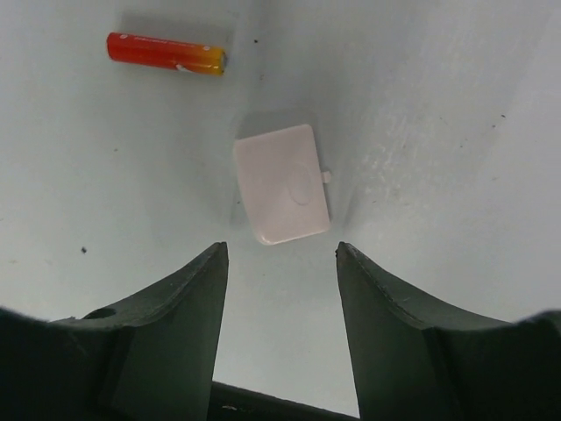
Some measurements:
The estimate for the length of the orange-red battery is 0.044 metres.
